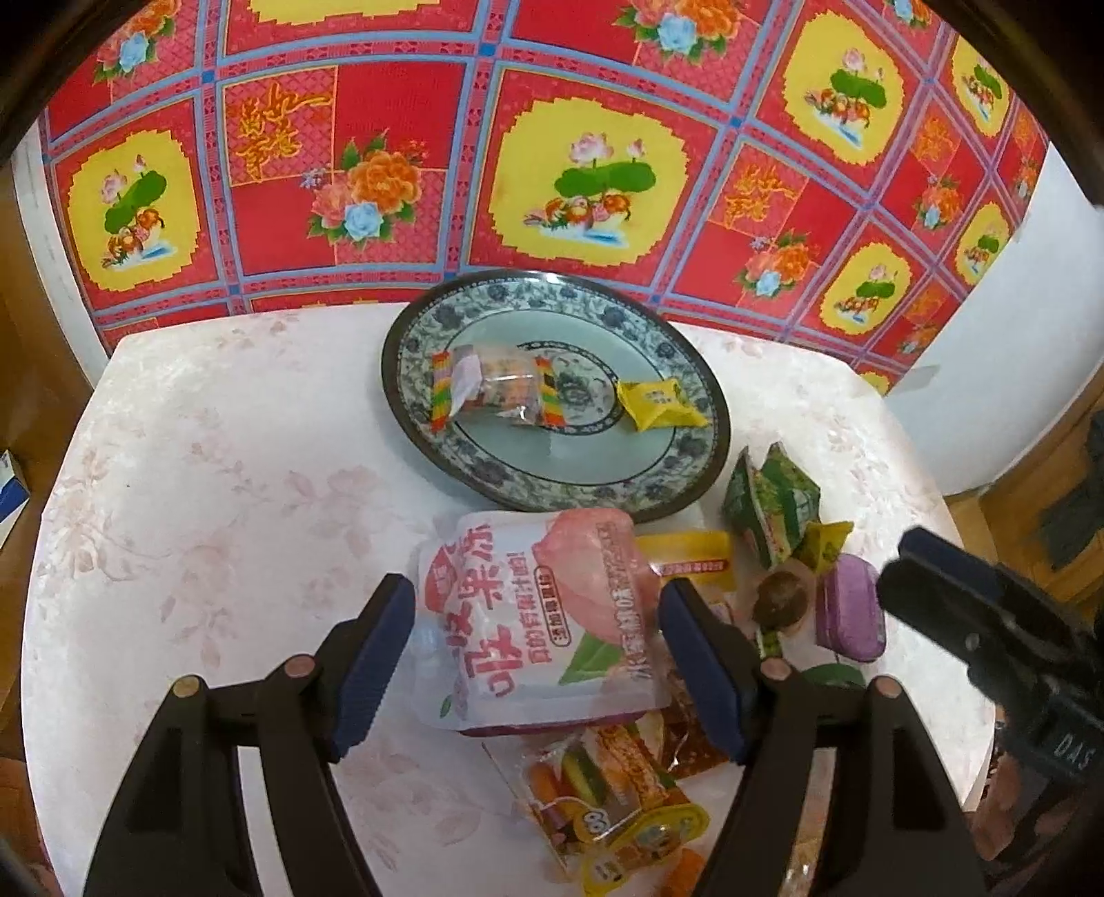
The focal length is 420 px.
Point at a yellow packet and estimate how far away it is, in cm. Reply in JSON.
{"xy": [658, 403], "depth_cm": 19.5}
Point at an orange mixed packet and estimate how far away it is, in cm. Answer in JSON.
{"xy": [606, 780], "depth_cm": 9.9}
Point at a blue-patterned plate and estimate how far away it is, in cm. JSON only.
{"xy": [483, 477], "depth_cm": 16.2}
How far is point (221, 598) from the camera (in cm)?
12.0
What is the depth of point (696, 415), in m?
0.207
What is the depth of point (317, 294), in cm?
23.1
